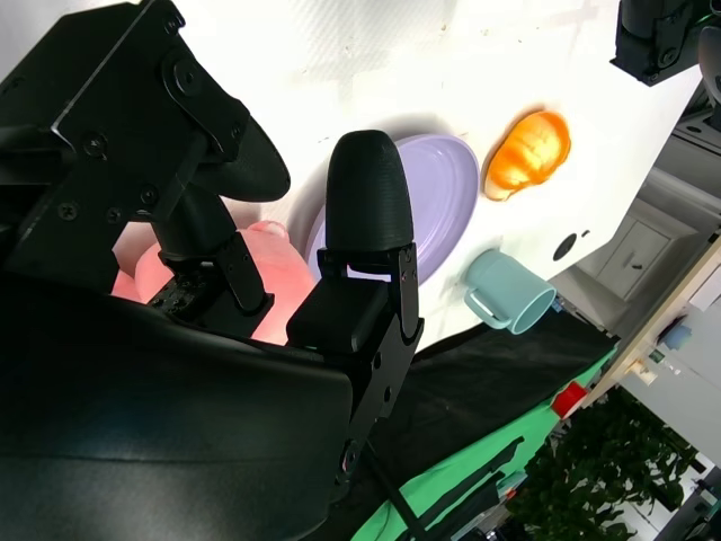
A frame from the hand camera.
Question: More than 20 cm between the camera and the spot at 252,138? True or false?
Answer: false

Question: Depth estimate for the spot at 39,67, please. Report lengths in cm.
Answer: It's roughly 7.3 cm from the lens.

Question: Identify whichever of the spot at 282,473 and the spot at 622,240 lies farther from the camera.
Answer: I think the spot at 622,240.

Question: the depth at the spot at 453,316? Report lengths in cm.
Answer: About 65.9 cm.

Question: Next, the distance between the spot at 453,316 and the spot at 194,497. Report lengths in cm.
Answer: Just about 61.8 cm.

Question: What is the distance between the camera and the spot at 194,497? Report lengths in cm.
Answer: About 6.2 cm from the camera.

